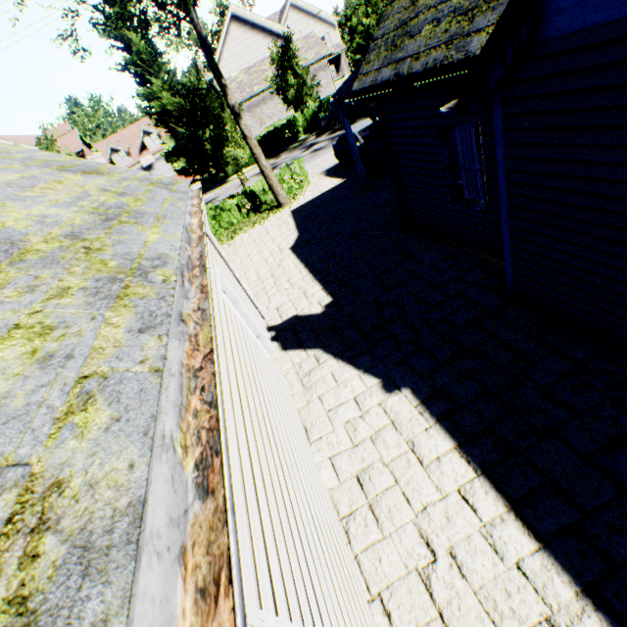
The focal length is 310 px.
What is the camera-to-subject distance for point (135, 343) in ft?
4.83

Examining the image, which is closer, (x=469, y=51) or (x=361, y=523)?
(x=361, y=523)

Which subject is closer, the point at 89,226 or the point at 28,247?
the point at 28,247

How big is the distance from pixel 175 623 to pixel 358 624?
8.75 feet

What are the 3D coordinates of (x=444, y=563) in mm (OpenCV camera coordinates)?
(1322, 2531, 3170)

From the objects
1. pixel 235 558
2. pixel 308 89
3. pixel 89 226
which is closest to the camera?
pixel 235 558

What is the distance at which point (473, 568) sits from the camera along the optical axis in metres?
3.05

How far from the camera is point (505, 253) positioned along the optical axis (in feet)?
16.3

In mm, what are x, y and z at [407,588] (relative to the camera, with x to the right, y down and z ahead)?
(940, 2760, 3148)

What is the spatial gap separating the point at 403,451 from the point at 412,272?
4.09 metres

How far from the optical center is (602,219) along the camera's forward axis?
3.37 m

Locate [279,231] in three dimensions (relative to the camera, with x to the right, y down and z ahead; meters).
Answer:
(-1.38, -3.34, 12.81)

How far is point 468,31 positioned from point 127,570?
20.5 ft

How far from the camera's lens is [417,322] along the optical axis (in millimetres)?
5816

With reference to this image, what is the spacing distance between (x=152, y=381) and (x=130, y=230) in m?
2.28

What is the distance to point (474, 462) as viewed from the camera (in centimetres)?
373

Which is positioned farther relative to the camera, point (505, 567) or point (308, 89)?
point (308, 89)

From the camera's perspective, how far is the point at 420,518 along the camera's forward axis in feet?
11.6

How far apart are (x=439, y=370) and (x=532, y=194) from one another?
2689 millimetres

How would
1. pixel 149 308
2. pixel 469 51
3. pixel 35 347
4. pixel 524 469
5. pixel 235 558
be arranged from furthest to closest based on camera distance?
pixel 469 51 > pixel 524 469 > pixel 149 308 > pixel 35 347 > pixel 235 558

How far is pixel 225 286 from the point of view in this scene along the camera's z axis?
5961mm

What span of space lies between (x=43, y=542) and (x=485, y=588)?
373 centimetres

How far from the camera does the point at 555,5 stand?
2762 mm
